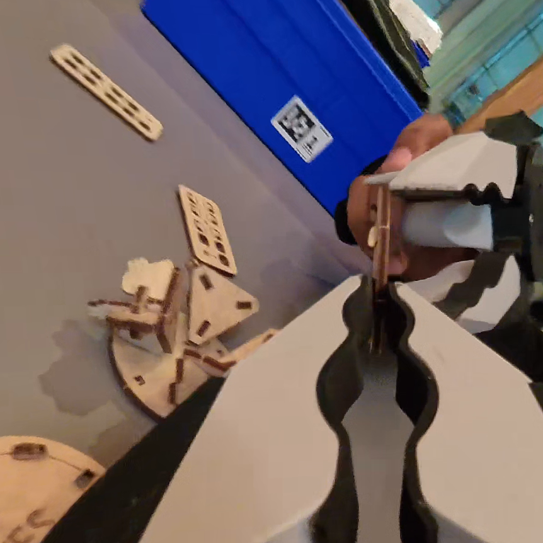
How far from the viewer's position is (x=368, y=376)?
0.304 metres

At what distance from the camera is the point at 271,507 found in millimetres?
70

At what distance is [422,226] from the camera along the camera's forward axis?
0.267m

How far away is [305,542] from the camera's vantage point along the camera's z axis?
0.214ft

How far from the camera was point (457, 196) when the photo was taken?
25.7 centimetres

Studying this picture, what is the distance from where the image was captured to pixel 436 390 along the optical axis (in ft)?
0.283

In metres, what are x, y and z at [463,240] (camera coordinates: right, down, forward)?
(0.104, -0.016, 0.255)

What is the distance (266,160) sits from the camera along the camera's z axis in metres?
0.418

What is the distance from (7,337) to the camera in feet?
0.537

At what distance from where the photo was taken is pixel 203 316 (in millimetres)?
195

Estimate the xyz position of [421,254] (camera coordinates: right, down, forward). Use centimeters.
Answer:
(9.1, -1.0, 28.9)

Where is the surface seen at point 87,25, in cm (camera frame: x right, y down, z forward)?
(-9.5, -13.7, 34.1)
